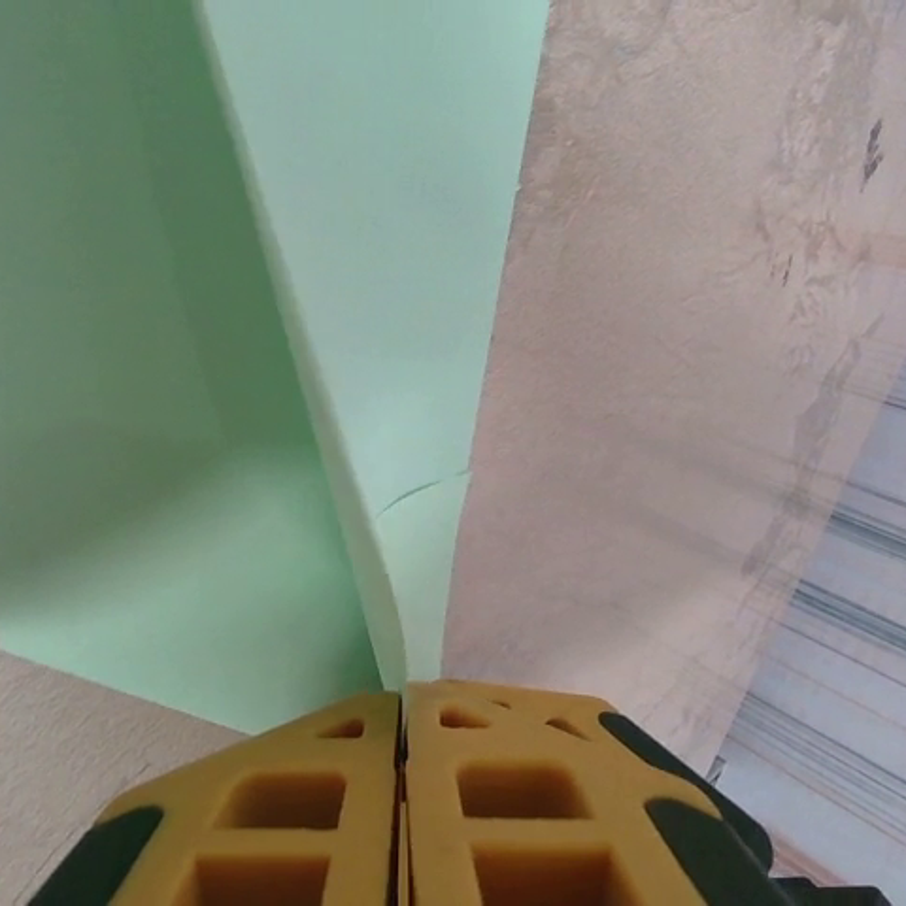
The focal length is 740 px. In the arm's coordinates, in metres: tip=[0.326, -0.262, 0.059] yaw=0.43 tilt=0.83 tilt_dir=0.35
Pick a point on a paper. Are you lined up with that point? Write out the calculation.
Paper: at (165, 510)
Spot straight below the gripper: (204, 572)
Error right in the picture ~ -0.005 m
Error up in the picture ~ 0.015 m
Picture right, in the arm's axes = (cos(yaw), sin(yaw)) = (cos(0.43), sin(0.43)) = (0.909, 0.417)
Picture up, in the arm's axes = (-sin(yaw), cos(yaw)) = (-0.417, 0.909)
Move = error right * picture right + error up * picture up = -0.005 * (0.909, 0.417) + 0.015 * (-0.417, 0.909) = (-0.011, 0.012) m
New position = tip + move = (0.326, -0.262) + (-0.011, 0.012) = (0.315, -0.250) m
Length of the move = sqrt((-0.011)**2 + 0.012**2) = 0.016 m
Lined up (within 0.02 m)? 0.016 < 0.02, so yes
